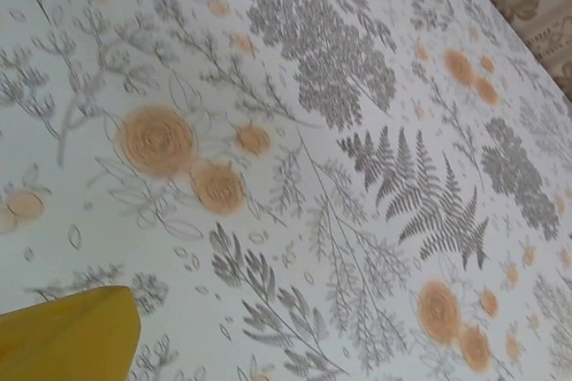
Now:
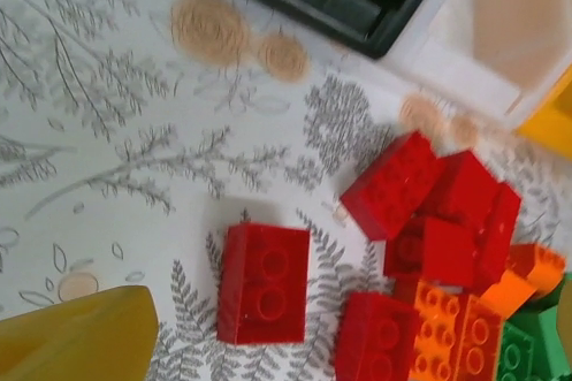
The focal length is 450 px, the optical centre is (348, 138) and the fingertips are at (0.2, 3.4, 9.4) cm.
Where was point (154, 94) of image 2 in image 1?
[399, 352]
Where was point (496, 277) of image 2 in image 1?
out of view
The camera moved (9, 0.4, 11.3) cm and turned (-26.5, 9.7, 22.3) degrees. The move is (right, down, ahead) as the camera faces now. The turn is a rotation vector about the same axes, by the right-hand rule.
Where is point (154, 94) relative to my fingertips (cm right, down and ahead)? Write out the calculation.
In image 1: (399, 352)
Lens distortion: small
With the camera's turn undone = (399, 352) rotated by (26.5, -9.7, -22.3) degrees = (353, 116)
Disparity in x = 353 - 154 = 199 px
Pixels from centre = 353 - 348 = 5 px
Depth = (focal length * move right - pixels from centre * move ahead) / disparity = (450 * 9 - 5 * 11.3) / 199 = (4050 - 56.5) / 199 = 3993.5 / 199 = 20.1 cm
Right of the camera = (x - centre x) * depth / focal length = (154 - 348) * 20.1 / 450 = -8.7 cm
Down from the camera = (y - centre y) * depth / focal length = (94 - 138) * 20.1 / 450 = -2.0 cm
From the fingertips = (right, down, depth) - fingertips = (-8.7, -2.0, 20.1) - (0.2, 3.4, 9.4) = (-8.9, -5.4, 10.7) cm
Is that point where the fingertips would close? no
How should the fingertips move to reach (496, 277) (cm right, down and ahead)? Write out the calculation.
In image 1: out of view, so can't triangulate
Depth ≈ 25.8 cm
Right of the camera = (x - centre x) * depth / focal length = (496 - 348) * 25.8 / 450 = 8.5 cm
Down from the camera = (y - centre y) * depth / focal length = (277 - 138) * 25.8 / 450 = 8.0 cm
From the fingertips = (right, down, depth) - fingertips = (8.5, 8.0, 25.8) - (0.2, 3.4, 9.4) = (8.3, 4.6, 16.4) cm
Is that point where the fingertips would close? no
